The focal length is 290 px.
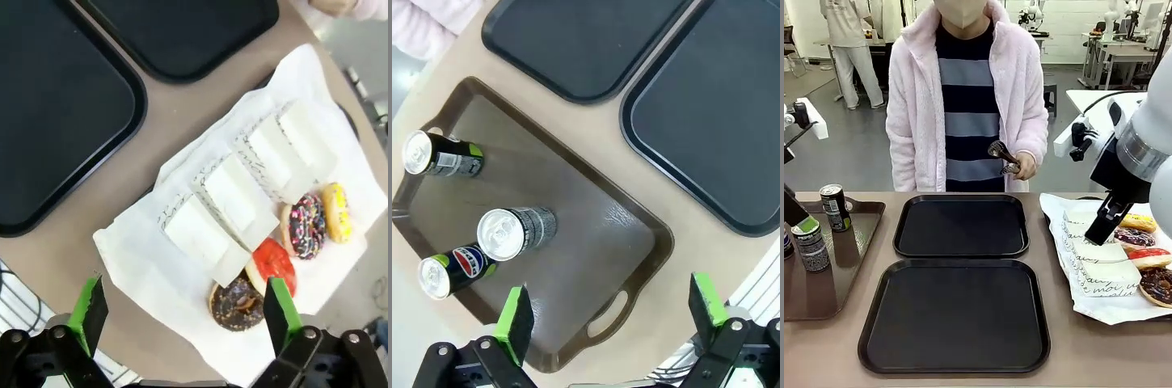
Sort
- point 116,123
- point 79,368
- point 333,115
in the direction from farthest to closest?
point 333,115
point 116,123
point 79,368

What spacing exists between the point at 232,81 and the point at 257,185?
118 millimetres

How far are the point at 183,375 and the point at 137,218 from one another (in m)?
0.27

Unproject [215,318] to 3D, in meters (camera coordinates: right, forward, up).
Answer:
(0.026, 0.313, -0.141)

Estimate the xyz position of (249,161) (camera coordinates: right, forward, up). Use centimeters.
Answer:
(5.6, 29.5, 3.3)

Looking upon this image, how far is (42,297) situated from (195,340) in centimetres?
18.1

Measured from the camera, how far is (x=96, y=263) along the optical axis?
28.4cm

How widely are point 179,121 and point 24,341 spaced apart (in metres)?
0.25

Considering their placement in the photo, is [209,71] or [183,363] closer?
[209,71]

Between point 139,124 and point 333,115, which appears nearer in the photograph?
point 139,124

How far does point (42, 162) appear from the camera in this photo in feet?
0.83

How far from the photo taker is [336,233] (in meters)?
0.34

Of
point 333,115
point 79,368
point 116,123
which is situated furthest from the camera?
point 333,115

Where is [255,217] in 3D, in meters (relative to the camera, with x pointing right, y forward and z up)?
(0.063, 0.295, -0.023)

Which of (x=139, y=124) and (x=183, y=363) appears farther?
(x=183, y=363)

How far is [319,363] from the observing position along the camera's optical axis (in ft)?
0.28

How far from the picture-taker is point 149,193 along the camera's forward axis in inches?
10.37

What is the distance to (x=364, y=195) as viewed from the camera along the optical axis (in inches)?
14.58

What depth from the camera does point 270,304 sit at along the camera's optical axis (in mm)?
123

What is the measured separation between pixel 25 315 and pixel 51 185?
0.32m

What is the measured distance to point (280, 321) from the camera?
0.11 m

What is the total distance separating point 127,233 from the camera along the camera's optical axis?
26.4 centimetres
